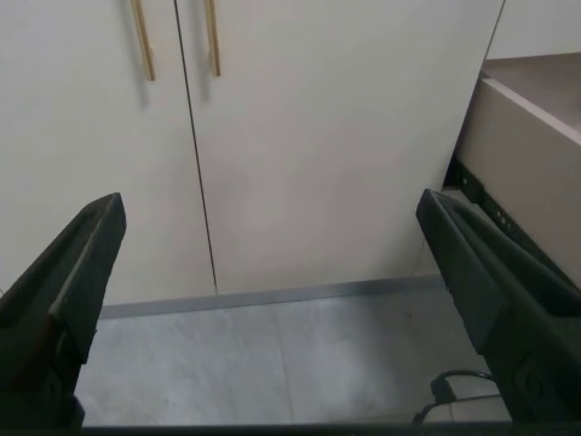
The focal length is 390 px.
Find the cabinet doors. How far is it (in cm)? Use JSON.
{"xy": [320, 122], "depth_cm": 57.7}
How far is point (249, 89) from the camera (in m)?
0.533
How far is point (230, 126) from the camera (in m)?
0.567
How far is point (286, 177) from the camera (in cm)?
63.5
